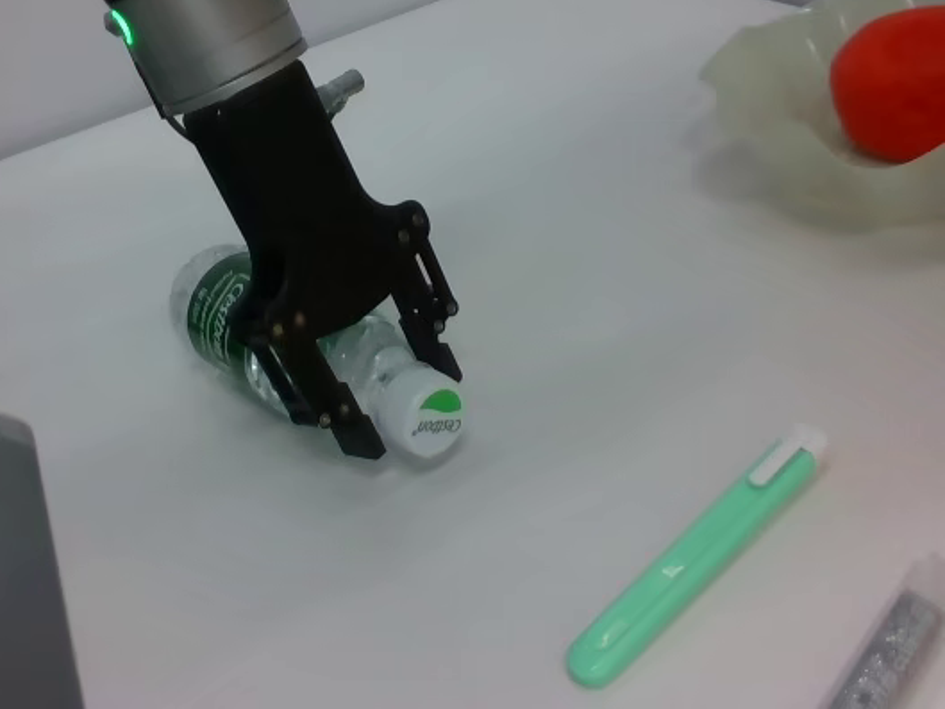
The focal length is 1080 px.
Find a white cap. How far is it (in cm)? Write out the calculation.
Location: (418, 422)
Endpoints: (400, 451), (443, 375)
Apparent size = √((443 - 400)² + (451 - 375)²) = 87 px
Actual size ≈ 3.4 cm
Distance = focal length × actual size / apparent size = 1080 × 3.4 / 87 = 42.2 cm
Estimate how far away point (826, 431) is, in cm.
40.2
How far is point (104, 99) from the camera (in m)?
0.945
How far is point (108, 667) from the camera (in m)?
0.387
